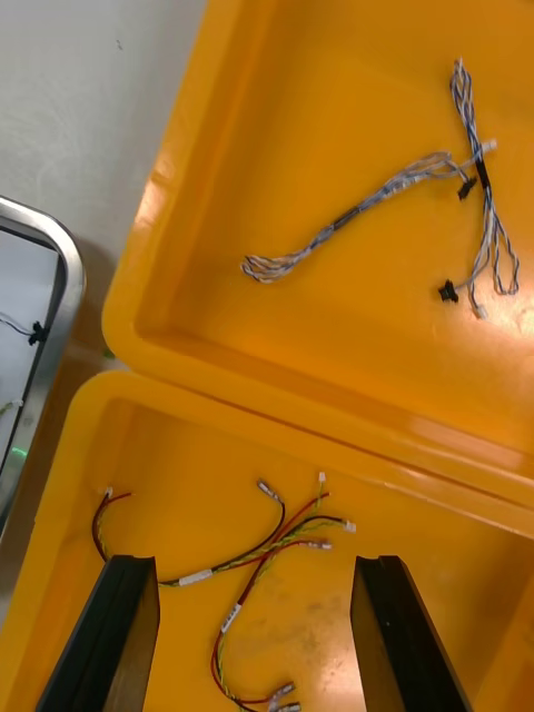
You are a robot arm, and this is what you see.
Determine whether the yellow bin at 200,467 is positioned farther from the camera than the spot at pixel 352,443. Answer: yes
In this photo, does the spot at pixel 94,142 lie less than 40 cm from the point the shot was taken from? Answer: yes
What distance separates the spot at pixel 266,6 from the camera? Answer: 26.1 cm
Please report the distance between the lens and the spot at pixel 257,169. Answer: 27.4 cm
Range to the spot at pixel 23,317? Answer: 28.0 cm
